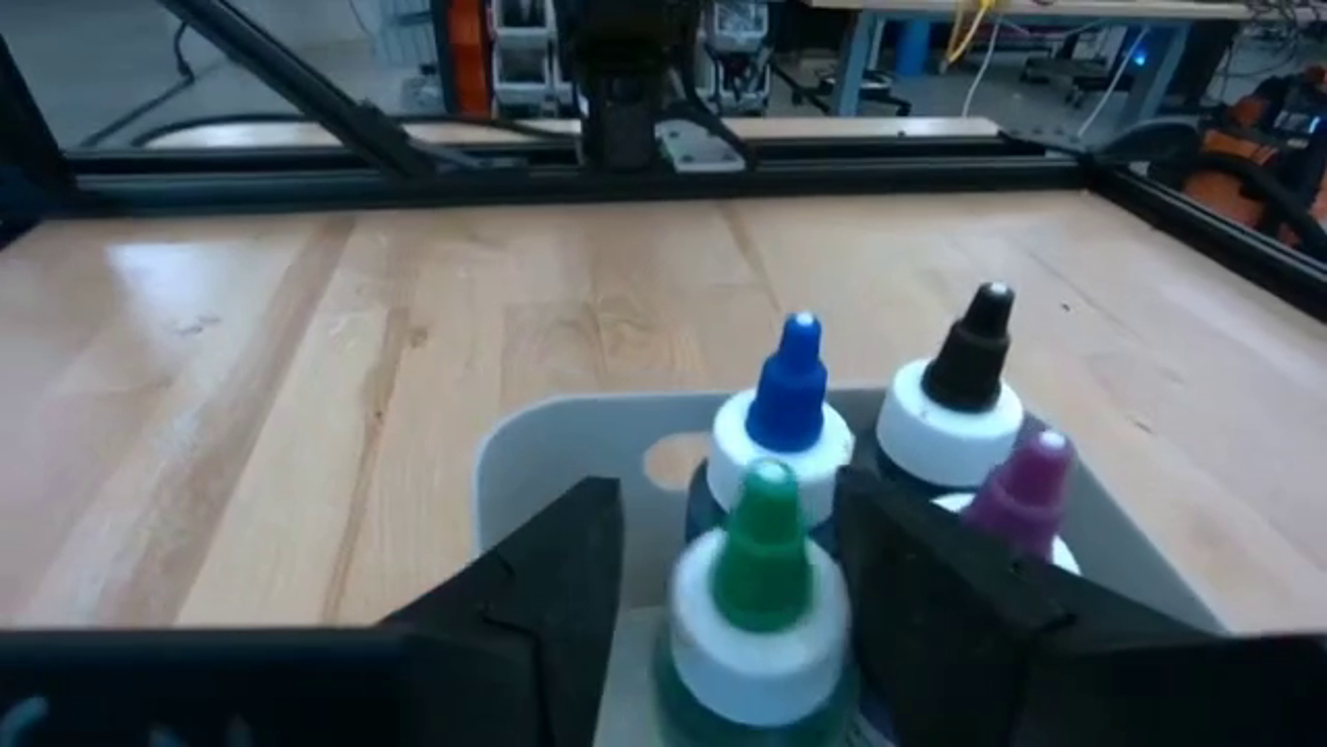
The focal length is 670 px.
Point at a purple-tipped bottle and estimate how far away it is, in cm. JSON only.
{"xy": [1017, 509], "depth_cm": 10.0}
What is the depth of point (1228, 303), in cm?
37.7
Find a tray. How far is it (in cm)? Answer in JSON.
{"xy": [577, 436], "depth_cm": 16.1}
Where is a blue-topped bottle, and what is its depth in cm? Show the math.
Pixel: (776, 422)
Edge pixels: (715, 420), (853, 445)
Apparent span = sqrt((853 - 715)^2 + (445 - 420)^2) = 140 px
Actual span ≈ 2.7 cm
Depth = focal length * actual span / apparent span = 670 * 2.7 / 140 = 12.9 cm
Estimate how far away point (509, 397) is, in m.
0.288
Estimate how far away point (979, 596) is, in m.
0.066
